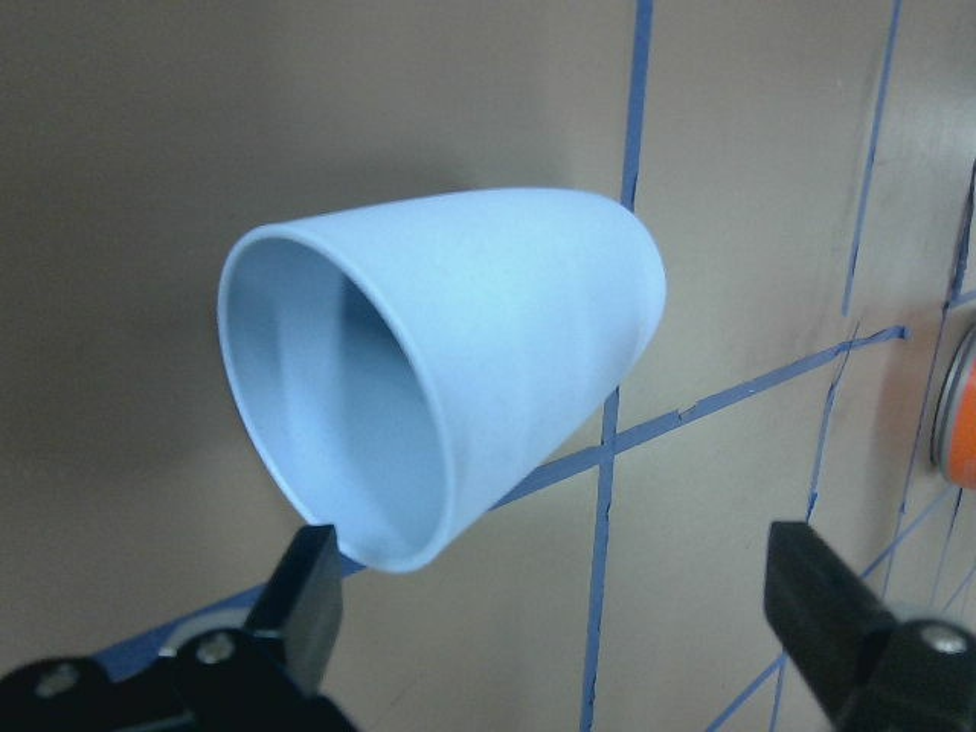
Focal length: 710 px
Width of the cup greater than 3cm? Yes
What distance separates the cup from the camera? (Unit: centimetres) Depth: 13.1cm.
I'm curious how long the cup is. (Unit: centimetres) Around 10.9cm, longest side.
